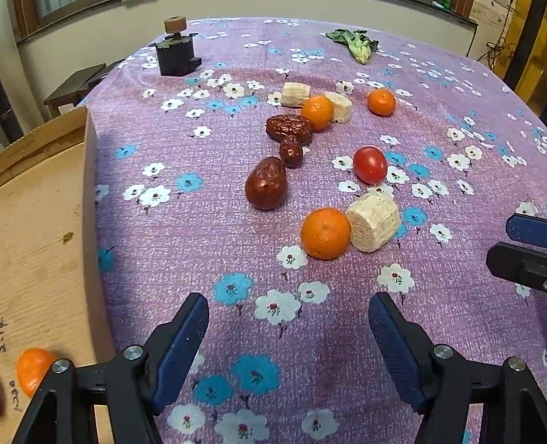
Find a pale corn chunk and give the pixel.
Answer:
(373, 221)

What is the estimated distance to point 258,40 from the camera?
46.3cm

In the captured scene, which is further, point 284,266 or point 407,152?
point 407,152

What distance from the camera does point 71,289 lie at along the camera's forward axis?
147 mm

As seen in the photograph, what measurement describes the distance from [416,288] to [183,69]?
401 mm

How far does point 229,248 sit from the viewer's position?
184 mm

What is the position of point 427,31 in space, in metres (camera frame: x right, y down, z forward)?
(0.766, -0.980, 0.994)

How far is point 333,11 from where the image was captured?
1014 mm

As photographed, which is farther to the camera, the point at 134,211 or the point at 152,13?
the point at 152,13

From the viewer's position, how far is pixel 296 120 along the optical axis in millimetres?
241

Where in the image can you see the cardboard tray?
(29, 217)

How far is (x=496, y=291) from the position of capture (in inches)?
6.34

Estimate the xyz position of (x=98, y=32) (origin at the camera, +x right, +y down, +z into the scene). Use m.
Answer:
(-1.009, -1.064, 1.044)

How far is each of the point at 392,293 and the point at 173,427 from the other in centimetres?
15.7

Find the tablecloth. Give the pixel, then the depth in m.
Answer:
(459, 181), 0.235 m

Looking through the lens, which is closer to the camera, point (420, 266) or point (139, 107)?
point (420, 266)

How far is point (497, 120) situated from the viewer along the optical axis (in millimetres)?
337

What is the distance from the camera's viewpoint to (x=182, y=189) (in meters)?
0.217

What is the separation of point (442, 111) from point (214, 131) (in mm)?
308

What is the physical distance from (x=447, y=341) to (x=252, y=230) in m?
0.156
